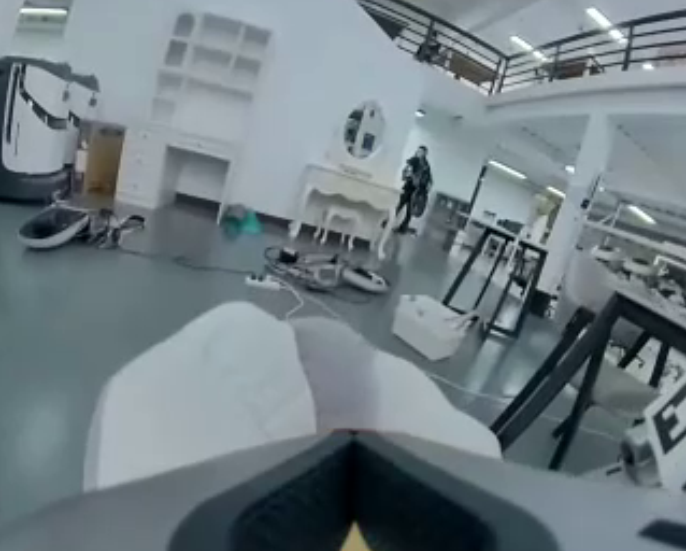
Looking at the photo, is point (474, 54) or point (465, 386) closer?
point (465, 386)

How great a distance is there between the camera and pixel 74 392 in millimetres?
776

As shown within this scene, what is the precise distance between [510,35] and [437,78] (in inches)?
160.97

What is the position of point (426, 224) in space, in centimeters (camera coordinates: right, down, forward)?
(172.5, -104.6, 649.6)

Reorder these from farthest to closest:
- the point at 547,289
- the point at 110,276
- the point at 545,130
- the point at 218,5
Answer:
the point at 545,130 → the point at 547,289 → the point at 218,5 → the point at 110,276

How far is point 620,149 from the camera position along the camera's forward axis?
12.113ft

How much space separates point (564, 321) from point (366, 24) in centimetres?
342.6

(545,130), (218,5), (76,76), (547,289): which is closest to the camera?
(76,76)

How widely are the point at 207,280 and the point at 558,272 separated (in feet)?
11.466

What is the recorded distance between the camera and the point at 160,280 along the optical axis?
61.26 inches

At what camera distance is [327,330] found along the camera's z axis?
0.724 metres

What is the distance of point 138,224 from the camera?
7.027 feet

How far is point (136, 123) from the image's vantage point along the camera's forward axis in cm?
235.8

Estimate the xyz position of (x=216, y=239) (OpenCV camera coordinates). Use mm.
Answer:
(-973, -271, 2395)

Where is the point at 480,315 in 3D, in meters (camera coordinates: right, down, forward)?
(1.168, 0.341, 2.611)

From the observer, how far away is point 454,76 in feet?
16.801

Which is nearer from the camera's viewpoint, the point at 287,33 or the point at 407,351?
the point at 407,351

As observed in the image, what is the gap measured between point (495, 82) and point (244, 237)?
16.714 ft

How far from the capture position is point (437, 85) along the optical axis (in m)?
4.583

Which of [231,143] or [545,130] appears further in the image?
[545,130]

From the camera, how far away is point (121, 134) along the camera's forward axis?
8.552ft

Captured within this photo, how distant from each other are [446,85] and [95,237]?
5121mm

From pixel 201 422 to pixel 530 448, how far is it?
1432 millimetres
